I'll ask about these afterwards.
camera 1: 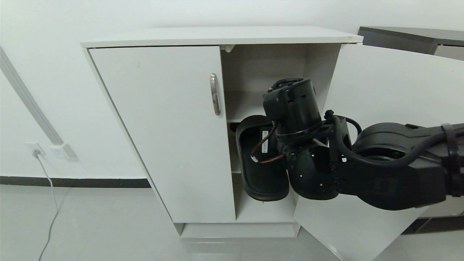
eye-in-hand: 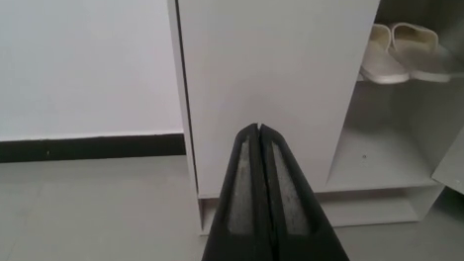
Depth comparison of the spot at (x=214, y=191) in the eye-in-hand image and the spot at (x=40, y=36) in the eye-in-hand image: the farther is the spot at (x=40, y=36) in the eye-in-hand image.
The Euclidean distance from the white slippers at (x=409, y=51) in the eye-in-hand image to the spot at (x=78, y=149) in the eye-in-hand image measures 0.783 metres.
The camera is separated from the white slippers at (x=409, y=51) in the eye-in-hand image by 0.580 metres.
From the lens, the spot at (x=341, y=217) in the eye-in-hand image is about 0.719 metres away.
